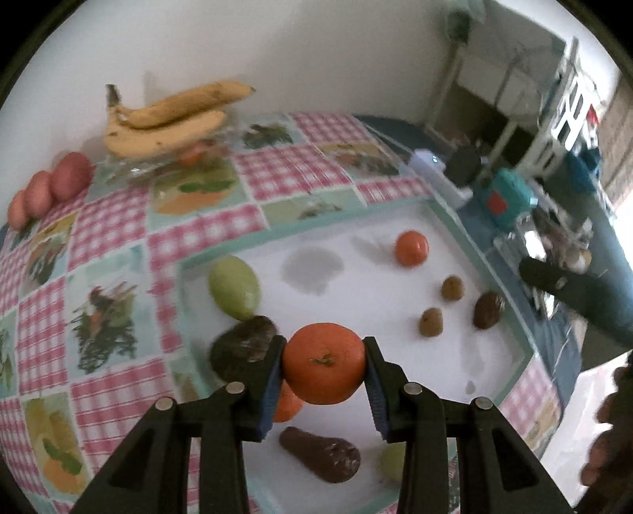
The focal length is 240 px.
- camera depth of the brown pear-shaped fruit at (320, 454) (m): 0.124
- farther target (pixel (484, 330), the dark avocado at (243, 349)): pixel (484, 330)
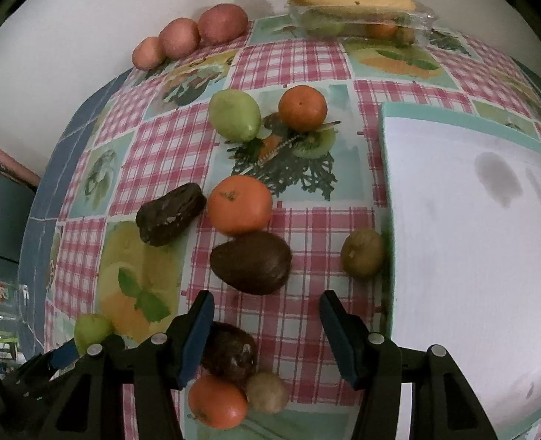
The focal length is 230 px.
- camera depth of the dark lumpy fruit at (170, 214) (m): 0.143
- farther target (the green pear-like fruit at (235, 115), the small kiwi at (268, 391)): green pear-like fruit
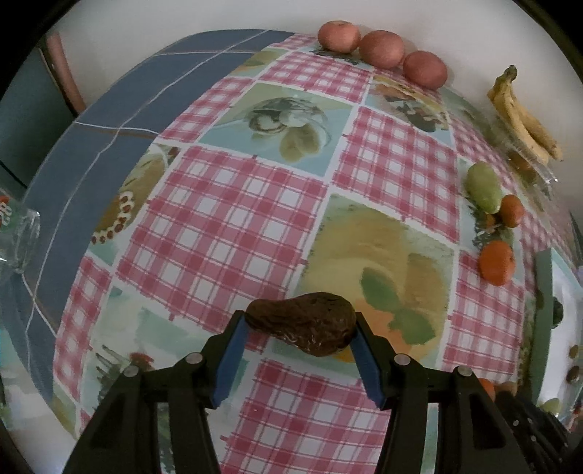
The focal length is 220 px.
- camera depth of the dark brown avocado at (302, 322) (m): 0.103
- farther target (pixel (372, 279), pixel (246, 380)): pixel (372, 279)
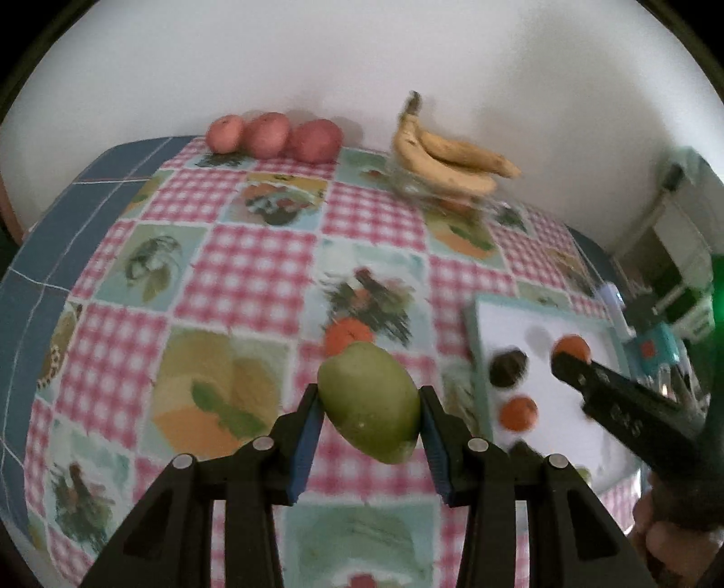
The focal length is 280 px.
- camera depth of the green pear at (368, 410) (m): 0.097
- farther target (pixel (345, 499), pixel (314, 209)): pixel (314, 209)
